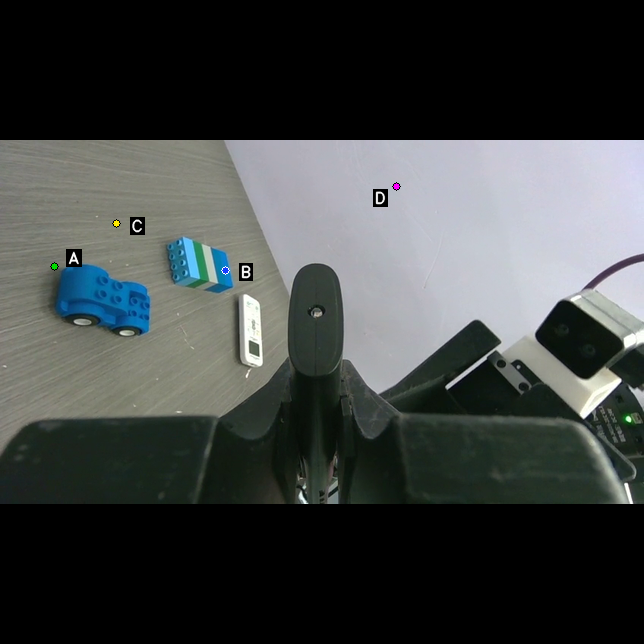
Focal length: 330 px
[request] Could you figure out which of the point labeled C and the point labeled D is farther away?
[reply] The point labeled D is more distant.
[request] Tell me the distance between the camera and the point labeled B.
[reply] It's roughly 546mm from the lens.
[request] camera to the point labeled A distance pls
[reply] The camera is 333mm from the point labeled A.
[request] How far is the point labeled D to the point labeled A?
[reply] About 630mm.
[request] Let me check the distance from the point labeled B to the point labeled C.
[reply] Roughly 170mm in a straight line.
